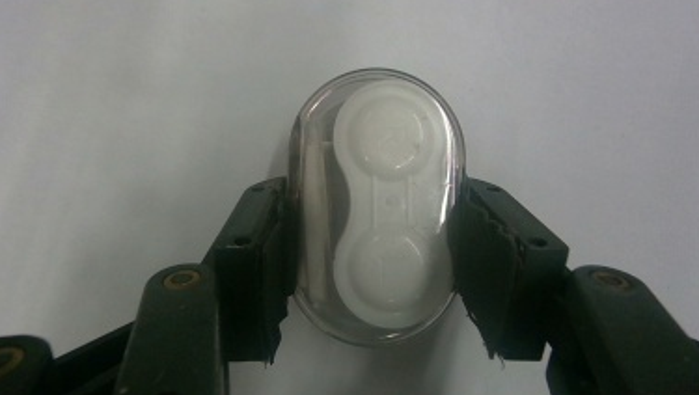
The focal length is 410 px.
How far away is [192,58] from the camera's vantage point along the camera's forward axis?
11.7 centimetres

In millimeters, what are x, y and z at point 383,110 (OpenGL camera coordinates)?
(7, 17, -81)

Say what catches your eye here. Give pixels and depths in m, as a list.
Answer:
- case (377,205): 0.080 m

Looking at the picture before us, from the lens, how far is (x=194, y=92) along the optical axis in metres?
0.116

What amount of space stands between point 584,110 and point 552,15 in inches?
1.15

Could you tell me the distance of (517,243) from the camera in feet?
0.233

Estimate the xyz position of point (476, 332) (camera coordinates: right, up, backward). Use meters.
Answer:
(0.035, -0.037, -0.113)

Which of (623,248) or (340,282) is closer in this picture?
(340,282)

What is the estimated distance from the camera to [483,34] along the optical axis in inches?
4.66

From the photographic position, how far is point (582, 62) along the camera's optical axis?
0.118 meters

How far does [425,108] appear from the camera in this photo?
0.272 ft

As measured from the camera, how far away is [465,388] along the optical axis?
0.366 feet

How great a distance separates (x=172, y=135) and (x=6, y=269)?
0.061 m

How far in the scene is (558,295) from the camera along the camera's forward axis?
70 mm

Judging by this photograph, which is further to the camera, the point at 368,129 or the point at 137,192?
the point at 137,192

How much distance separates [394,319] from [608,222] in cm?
7.6
